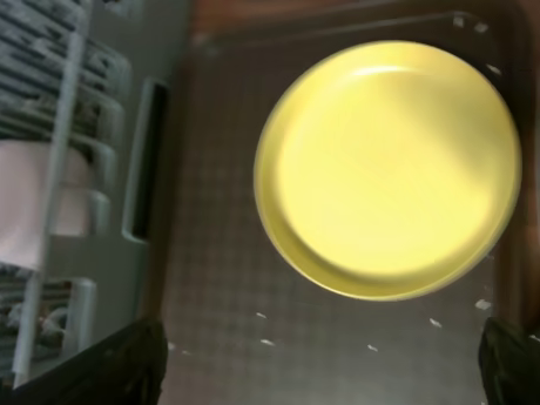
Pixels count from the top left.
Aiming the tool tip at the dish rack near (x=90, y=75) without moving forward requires 183 mm left and 43 mm up.
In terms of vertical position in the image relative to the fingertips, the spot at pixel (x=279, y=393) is further down.
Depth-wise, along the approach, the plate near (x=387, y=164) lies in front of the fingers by 199 mm.
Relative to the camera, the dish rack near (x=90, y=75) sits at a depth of 301 mm.
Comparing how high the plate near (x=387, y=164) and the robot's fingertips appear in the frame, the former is higher.
